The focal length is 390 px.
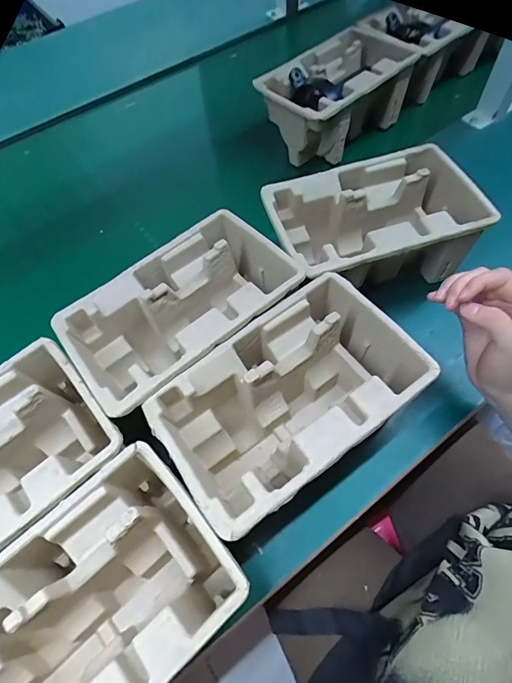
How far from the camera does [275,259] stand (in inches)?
15.97

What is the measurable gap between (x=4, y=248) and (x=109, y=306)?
318 millimetres

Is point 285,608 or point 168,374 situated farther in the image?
point 285,608

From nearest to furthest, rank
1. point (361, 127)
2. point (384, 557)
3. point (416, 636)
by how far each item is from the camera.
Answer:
point (416, 636) < point (384, 557) < point (361, 127)

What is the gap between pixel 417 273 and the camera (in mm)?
495

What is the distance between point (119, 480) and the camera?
0.358 metres

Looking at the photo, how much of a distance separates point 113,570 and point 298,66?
679 millimetres

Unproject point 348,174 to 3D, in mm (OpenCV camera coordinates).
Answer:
(109, -197, 463)

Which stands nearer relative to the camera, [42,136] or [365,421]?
[365,421]

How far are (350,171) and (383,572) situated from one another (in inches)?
19.20

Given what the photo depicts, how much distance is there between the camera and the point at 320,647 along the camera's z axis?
0.454 meters

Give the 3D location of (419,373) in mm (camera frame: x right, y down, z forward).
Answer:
(147, 29, 353)

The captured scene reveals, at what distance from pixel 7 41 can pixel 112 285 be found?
1310 millimetres

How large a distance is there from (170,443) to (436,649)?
220mm

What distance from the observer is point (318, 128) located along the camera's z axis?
0.547 m

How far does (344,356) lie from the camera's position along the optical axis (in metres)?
0.403

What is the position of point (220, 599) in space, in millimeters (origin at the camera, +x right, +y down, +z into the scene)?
(-29, 210, 320)

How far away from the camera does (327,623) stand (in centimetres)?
43.9

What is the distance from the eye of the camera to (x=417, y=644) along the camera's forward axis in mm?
240

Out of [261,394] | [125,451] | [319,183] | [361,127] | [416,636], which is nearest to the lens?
[416,636]

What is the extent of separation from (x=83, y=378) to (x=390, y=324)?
0.926 ft

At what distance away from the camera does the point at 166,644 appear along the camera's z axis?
25.6 centimetres

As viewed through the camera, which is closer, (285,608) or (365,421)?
(365,421)
